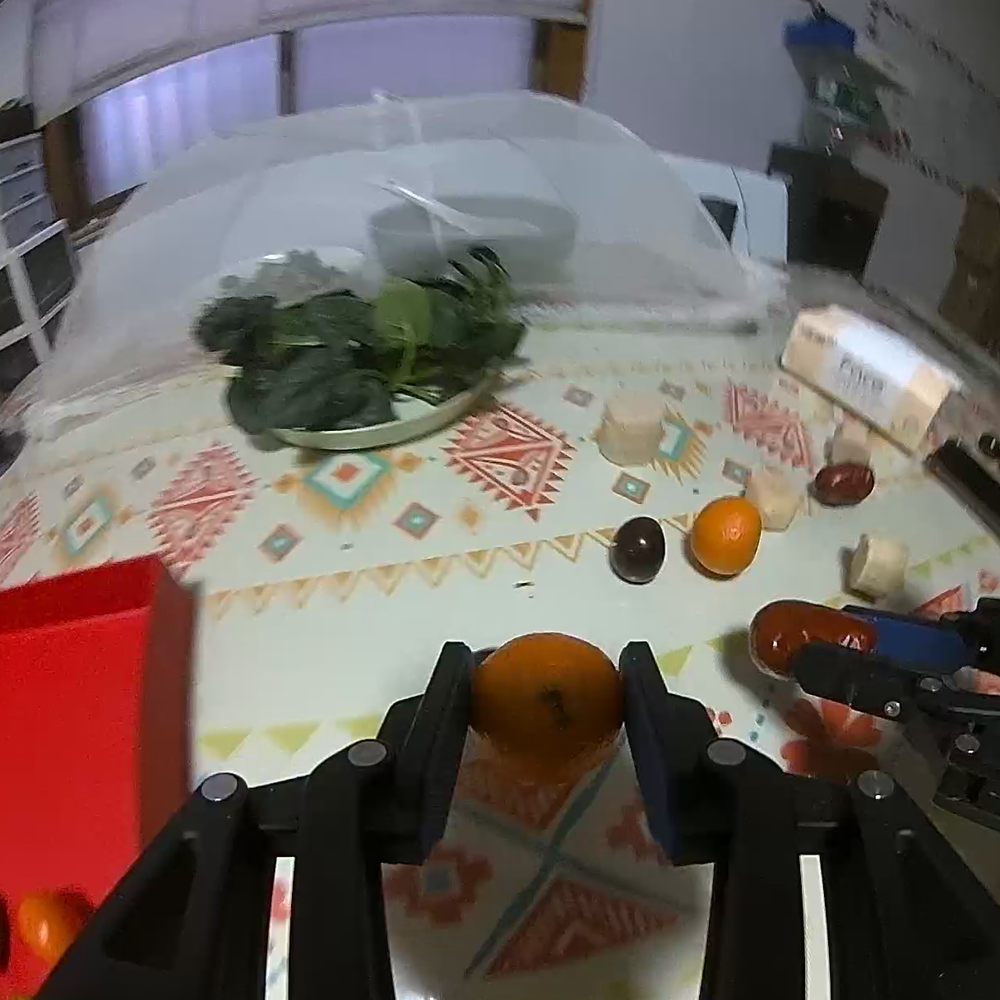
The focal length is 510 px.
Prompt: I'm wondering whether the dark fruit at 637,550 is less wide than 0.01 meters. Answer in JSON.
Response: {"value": false}

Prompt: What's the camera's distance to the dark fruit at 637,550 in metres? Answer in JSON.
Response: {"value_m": 0.212}

